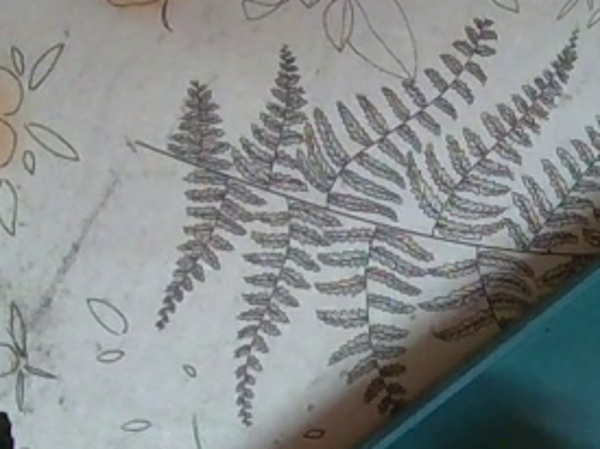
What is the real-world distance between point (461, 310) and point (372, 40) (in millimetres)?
64

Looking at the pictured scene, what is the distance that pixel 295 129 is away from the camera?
0.579 ft

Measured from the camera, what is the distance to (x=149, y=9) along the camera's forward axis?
0.546 feet

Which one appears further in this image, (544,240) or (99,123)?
(544,240)

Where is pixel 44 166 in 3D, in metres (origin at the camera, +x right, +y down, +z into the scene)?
(-0.048, -0.011, 0.167)

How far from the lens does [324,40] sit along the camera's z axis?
0.174 meters

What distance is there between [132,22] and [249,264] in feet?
0.176

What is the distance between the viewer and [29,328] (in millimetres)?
172

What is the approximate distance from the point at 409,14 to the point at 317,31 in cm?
2.0

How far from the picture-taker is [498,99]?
185 millimetres

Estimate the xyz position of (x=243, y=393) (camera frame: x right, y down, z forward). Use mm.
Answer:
(-11, 35, 184)

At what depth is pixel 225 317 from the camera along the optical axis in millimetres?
180

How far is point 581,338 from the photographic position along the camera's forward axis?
0.195m

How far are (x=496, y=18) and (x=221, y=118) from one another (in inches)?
2.51

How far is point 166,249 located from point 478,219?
0.223 ft

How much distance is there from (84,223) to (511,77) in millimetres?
95

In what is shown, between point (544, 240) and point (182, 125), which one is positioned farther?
point (544, 240)

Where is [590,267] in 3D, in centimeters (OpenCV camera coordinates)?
(6.5, 1.0, 18.5)

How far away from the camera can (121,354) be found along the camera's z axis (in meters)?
0.177

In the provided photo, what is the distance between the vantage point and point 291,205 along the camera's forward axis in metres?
0.179
